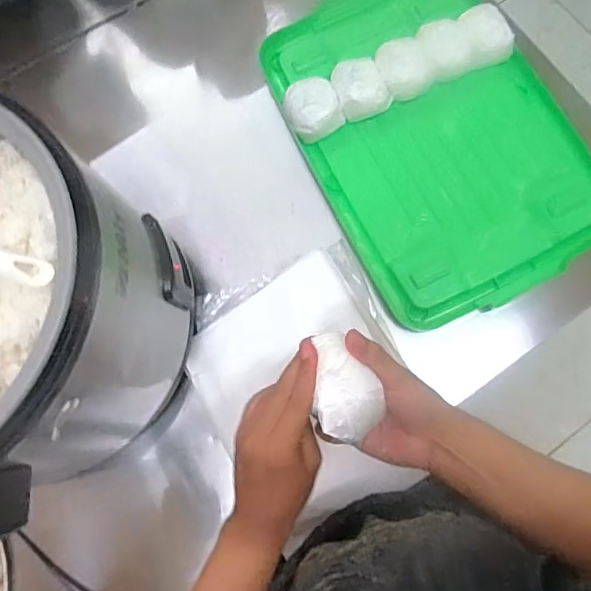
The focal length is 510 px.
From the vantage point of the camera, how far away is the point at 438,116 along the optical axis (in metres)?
0.76

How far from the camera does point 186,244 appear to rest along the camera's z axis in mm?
783

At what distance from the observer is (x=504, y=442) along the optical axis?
16.99 inches

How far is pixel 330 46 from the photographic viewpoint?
2.562 feet

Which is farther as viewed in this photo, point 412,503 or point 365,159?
point 365,159

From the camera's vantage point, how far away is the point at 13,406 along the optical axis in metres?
0.40

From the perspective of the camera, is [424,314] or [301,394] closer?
[301,394]

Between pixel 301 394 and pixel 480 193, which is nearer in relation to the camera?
pixel 301 394

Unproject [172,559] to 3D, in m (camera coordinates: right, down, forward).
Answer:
(-0.187, 0.408, 0.859)

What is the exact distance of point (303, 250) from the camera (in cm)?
73.7

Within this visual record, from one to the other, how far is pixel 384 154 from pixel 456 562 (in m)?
0.56

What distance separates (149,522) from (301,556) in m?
0.40

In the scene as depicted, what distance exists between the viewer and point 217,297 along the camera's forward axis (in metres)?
0.75

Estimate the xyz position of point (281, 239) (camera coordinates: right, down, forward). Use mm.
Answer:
(-19, -83, 751)

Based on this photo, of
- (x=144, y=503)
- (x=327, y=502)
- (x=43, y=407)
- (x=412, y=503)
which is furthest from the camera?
(x=144, y=503)

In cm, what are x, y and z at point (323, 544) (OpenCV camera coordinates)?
(3.0, 24.4, 52.8)

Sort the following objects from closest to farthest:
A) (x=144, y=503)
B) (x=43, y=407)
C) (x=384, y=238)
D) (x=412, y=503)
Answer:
(x=43, y=407) → (x=412, y=503) → (x=384, y=238) → (x=144, y=503)

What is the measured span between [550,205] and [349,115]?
32.5 centimetres

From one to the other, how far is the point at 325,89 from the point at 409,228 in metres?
0.24

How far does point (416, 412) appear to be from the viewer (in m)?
0.45

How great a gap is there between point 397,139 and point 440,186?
0.338 feet

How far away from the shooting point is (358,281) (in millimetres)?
714

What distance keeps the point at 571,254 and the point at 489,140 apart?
0.21 m
